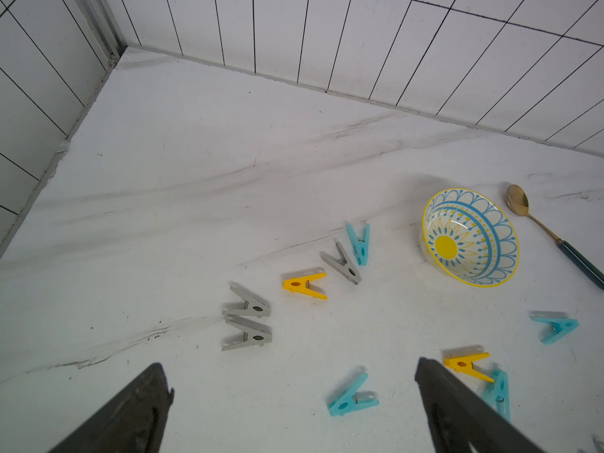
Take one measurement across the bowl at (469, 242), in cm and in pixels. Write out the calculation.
Actual span ≈ 10.5 cm
Edges: (453, 276), (488, 200)
Span in the image = sqrt((488 - 453)^2 + (276 - 200)^2) = 84 px
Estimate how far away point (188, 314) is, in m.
0.296
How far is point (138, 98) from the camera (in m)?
0.402
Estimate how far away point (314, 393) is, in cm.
28.1
